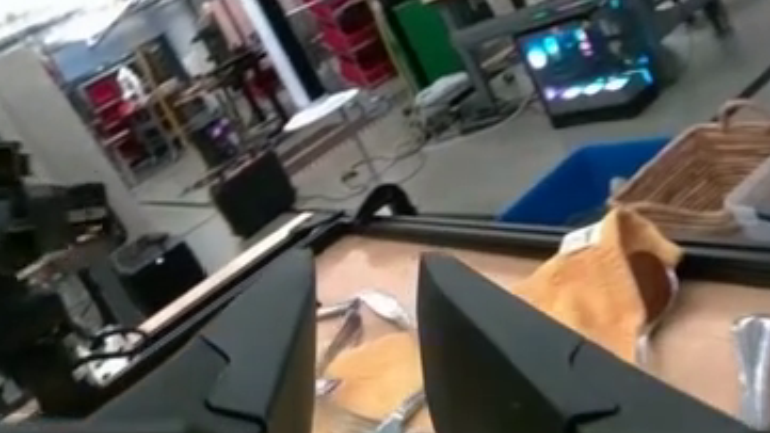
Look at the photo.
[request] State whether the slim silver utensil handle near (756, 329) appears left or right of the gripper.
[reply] right
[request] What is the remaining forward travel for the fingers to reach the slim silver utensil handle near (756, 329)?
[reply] ~21.5 cm
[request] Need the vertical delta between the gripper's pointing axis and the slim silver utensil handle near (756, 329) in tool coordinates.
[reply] down by 15.4 cm
